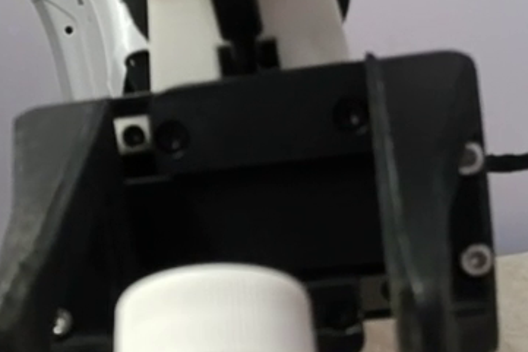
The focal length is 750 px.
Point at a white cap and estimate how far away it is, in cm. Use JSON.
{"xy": [205, 311], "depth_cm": 8.4}
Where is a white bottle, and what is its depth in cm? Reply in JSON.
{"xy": [215, 339], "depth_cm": 8.2}
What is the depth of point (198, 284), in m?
0.086
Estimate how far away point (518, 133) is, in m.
0.744
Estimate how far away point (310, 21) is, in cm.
17.8
